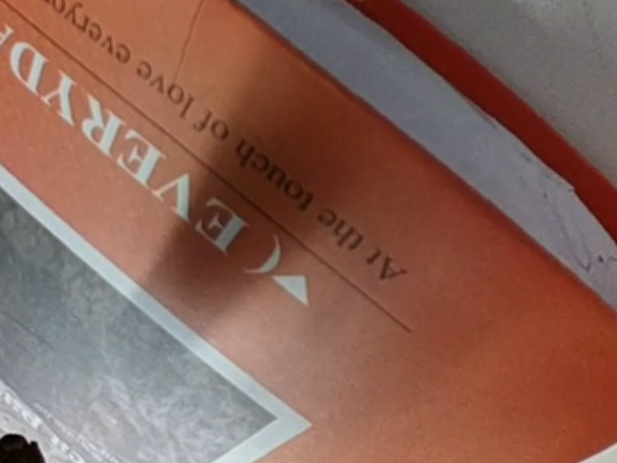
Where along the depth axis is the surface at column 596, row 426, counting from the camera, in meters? About 0.070 m
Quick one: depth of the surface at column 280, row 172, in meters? About 0.069 m
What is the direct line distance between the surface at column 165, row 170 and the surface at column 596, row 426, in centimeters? About 6.5 cm
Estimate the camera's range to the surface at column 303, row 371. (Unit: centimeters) About 8.6 cm
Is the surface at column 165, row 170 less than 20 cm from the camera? Yes
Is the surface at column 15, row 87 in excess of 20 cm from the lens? No
